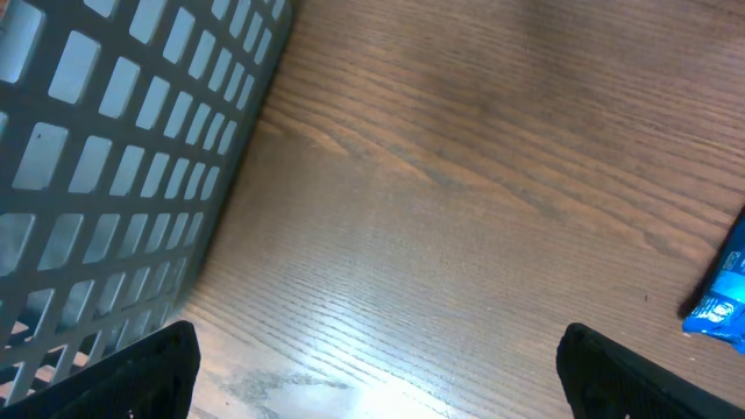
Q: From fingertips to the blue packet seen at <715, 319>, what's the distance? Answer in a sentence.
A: The gap from the gripper tips to the blue packet seen at <715, 319> is around 29.9 centimetres.
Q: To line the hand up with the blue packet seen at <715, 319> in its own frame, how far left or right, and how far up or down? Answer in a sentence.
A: It's 24.2 centimetres right and 11.4 centimetres down in the gripper's frame.
